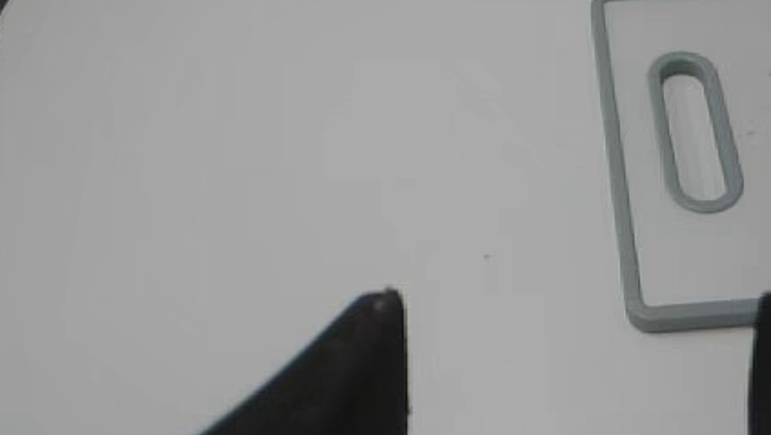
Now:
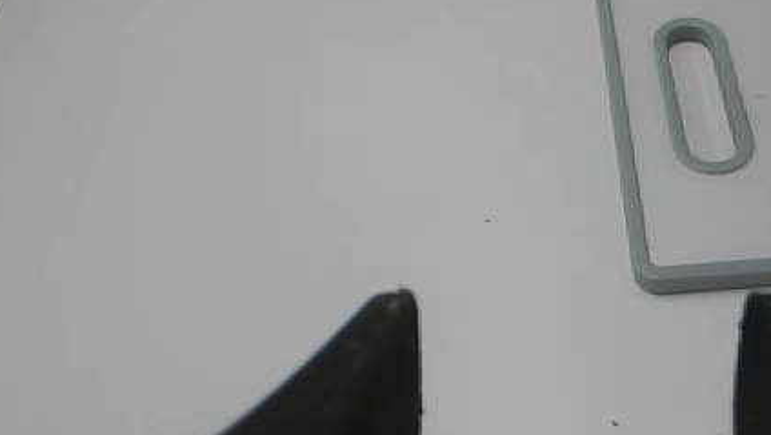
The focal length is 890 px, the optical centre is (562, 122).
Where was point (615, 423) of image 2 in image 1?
out of view
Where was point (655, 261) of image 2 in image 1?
[646, 301]
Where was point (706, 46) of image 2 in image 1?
[699, 80]
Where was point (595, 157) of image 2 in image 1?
[590, 192]
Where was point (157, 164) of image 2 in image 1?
[169, 195]
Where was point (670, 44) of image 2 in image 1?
[664, 78]
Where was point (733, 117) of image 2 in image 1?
[724, 154]
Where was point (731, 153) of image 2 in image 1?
[722, 192]
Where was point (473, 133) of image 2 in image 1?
[473, 167]
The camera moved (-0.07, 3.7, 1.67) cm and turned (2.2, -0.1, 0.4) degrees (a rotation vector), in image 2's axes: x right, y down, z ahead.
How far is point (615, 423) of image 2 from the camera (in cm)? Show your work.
Match in image 1: out of view, so can't triangulate
Depth ≈ 35.9 cm
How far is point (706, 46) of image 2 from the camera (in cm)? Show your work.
Match in image 1: (699, 80)
Lens distortion: small
Corrected for the turn = (699, 80) rotated by (-2.2, 0.1, -0.4) degrees = (700, 113)
Parallax in y = 113 − 46 = 67 px
Pixels from centre = 113 − 122 = -9 px
Depth = (focal length × move down − pixels from centre × move ahead) / parallax = (890 × 3.7 − (-9) × 1.67) / 67 = (3293 − (-15.03)) / 67 = 3308.03 / 67 = 49.4 cm
